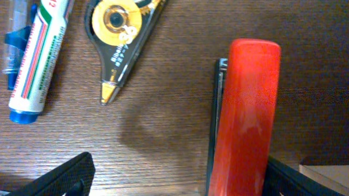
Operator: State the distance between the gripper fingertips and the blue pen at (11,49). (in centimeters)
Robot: About 11.9 cm.
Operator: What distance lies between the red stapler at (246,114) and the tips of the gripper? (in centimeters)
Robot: The red stapler at (246,114) is 4.7 cm away.
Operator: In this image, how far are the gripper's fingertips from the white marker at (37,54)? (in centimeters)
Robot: Around 9.9 cm to the white marker at (37,54).
